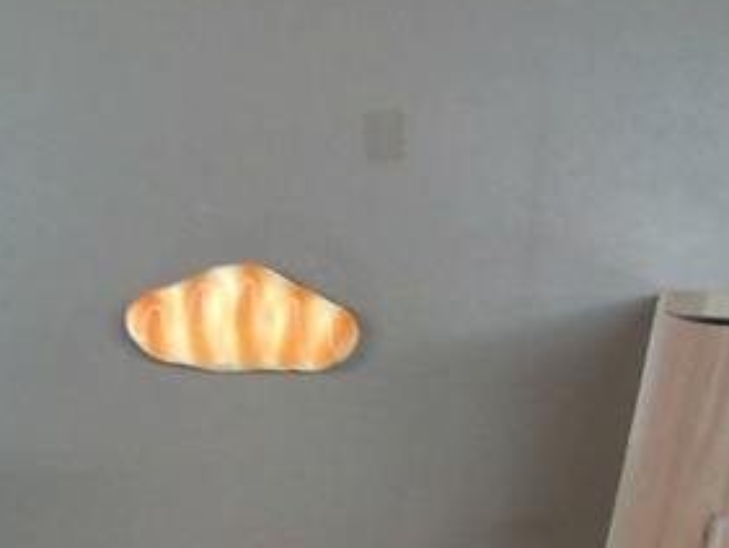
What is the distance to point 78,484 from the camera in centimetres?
61.0

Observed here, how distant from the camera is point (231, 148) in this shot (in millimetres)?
618

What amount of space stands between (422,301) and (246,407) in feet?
0.415

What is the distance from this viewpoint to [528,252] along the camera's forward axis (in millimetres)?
623

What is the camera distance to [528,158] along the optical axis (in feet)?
2.047

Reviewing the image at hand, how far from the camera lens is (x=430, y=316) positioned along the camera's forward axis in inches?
24.41

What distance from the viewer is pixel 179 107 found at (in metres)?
0.618

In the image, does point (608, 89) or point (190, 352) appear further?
point (608, 89)

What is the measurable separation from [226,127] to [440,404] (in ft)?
0.698

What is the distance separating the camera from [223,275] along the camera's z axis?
23.17 inches

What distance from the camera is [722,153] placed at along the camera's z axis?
627 millimetres

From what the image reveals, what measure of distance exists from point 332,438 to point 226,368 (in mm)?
78

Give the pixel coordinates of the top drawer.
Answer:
[722,541]

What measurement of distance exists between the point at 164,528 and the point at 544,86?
357 mm

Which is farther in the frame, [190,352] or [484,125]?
[484,125]

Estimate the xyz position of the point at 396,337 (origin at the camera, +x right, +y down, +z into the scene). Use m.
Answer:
(0.020, 0.040, 0.619)

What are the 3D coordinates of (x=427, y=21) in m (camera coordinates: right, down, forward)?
(0.038, -0.149, 0.623)
